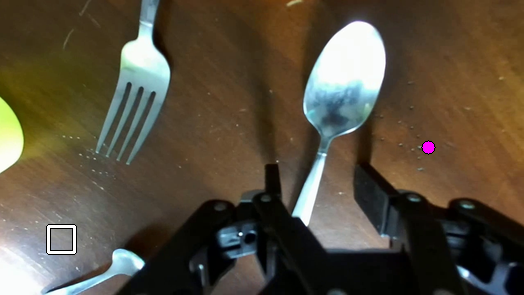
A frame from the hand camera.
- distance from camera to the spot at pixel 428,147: 15.9 cm
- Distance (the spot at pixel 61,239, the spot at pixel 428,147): 25.5 cm
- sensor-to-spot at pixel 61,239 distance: 22.3 cm
